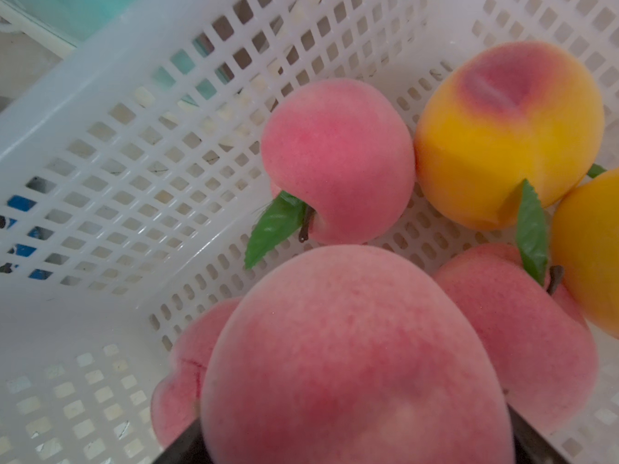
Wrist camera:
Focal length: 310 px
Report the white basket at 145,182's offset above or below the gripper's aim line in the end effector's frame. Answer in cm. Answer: up 4.3
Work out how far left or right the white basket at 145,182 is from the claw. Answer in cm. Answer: left 10.7
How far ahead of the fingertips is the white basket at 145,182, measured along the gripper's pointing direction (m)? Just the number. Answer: 0.088
